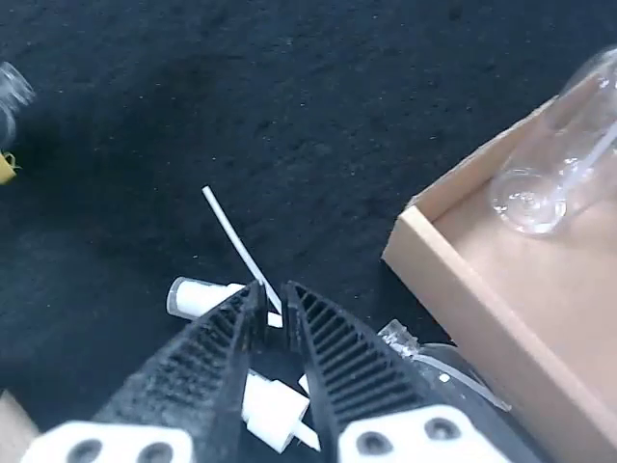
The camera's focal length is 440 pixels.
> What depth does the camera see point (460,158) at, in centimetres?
23.1 cm
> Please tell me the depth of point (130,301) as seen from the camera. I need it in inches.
8.0 in
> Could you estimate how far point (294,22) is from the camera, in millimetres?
262 mm
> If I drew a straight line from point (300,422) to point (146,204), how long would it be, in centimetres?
12.7 cm
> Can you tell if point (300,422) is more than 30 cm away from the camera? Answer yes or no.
No
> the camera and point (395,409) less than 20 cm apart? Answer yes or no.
Yes
